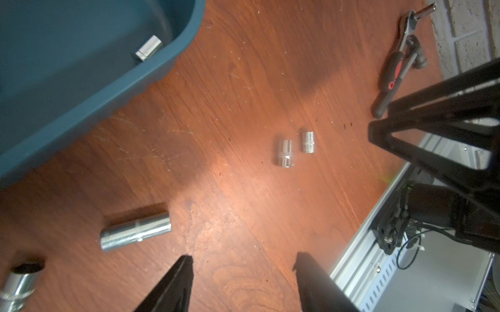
Q: width of the long socket @ (135,231)? Measure in cm.
A: around 1.6 centimetres
Q: What's the depth to the long socket @ (135,231)? Measure in cm.
A: around 13.5 centimetres
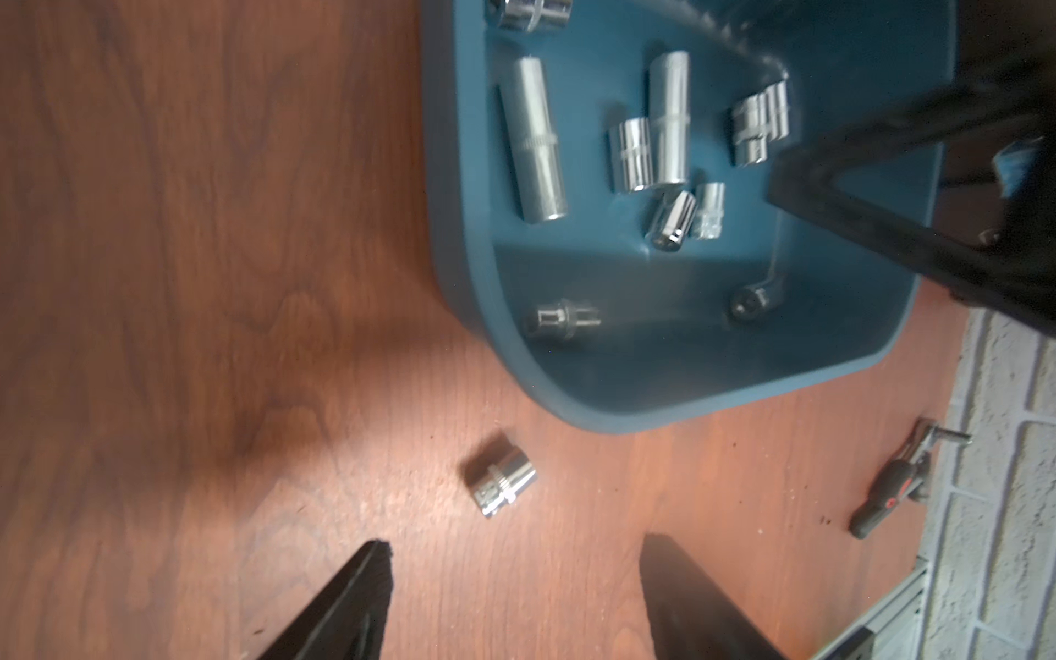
Q: width of the socket @ (502,479)? Measure in cm.
A: around 1.5 centimetres
Q: What's the depth to the socket @ (502,479)? Measure in cm.
A: around 14.3 centimetres
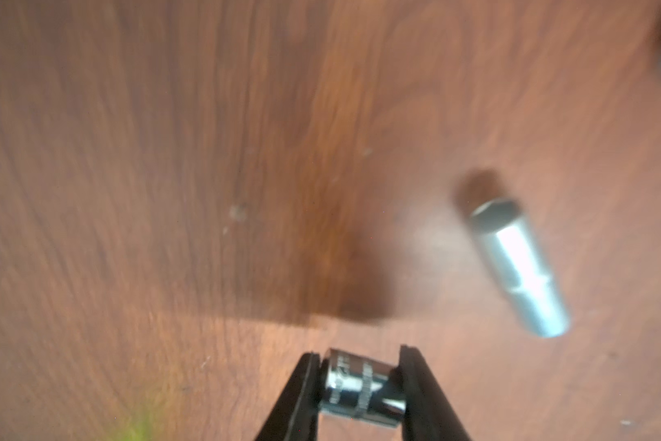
Q: What's the depth to the desktop @ (188,121)? Measure in cm.
A: around 8.0 centimetres
